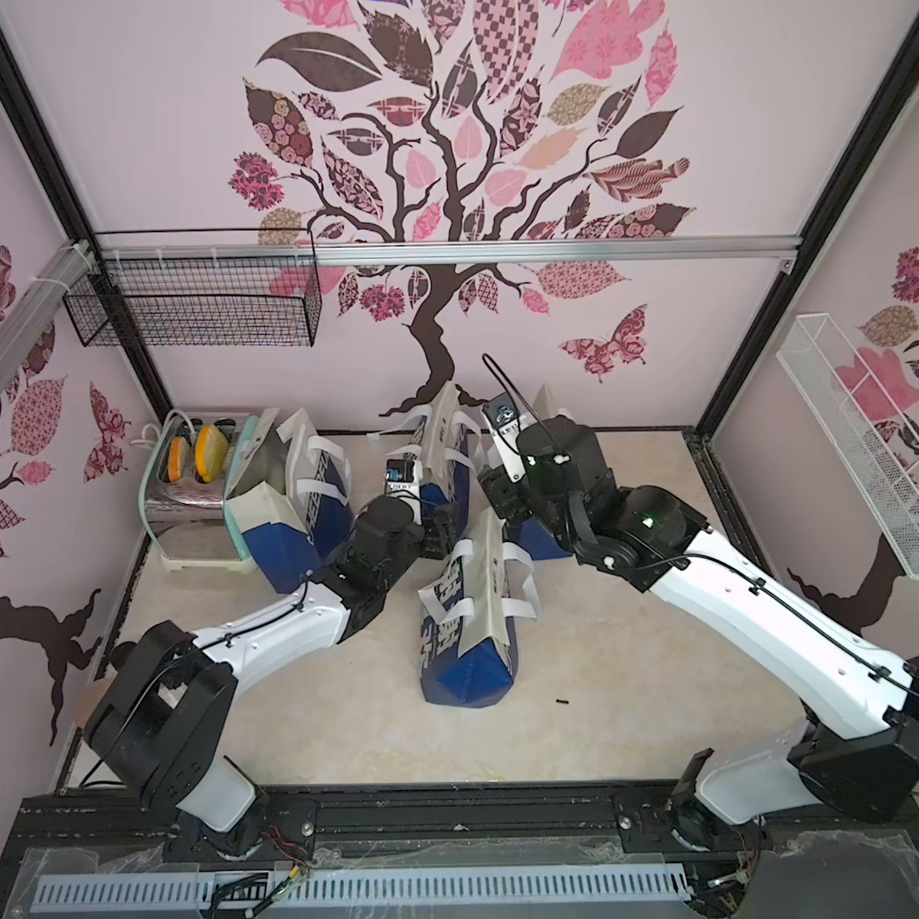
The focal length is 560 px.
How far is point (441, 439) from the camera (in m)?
0.894
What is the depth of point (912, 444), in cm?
75.8
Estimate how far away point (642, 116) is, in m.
0.807
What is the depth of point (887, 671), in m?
0.415
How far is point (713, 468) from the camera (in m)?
1.237
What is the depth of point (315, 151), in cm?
83.8
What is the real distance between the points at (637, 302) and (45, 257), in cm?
100.7
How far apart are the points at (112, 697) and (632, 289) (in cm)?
100.8
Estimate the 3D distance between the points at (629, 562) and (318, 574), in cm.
34.7
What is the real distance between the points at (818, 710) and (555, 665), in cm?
49.1
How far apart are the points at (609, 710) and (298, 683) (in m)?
0.494
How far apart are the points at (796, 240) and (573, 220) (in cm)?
37.9
